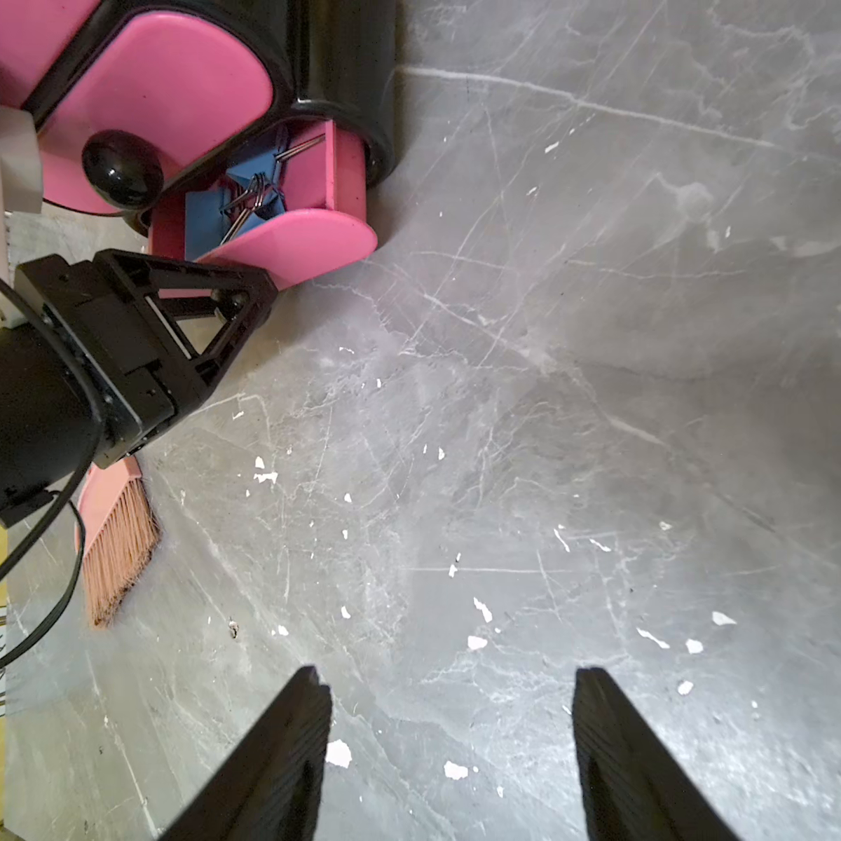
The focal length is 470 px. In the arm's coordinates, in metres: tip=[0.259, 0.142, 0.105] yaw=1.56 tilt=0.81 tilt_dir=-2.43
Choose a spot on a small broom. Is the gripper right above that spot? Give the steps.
Small broom: pixel (113, 503)
Where the gripper would land: (600, 593)
Gap right in the image ≈ -0.402 m
Gap up in the image ≈ 0.019 m
Image right, in the arm's axes = (cos(yaw), sin(yaw)) = (cos(1.56), sin(1.56)) = (0.011, 1.000)
Image up, in the arm's axes = (-sin(yaw), cos(yaw)) = (-1.000, 0.011)
Move = gap right · image right + gap up · image up = -0.402 · (0.011, 1.000) + 0.019 · (-1.000, 0.011) = (-0.023, -0.402) m
Goal = tip + move = (0.259, 0.142) + (-0.023, -0.402) = (0.236, -0.260) m
Length of the move = √((-0.023)² + (-0.402)²) = 0.403 m
Lined up (within 0.02 m)? 0.403 ≥ 0.02, so no
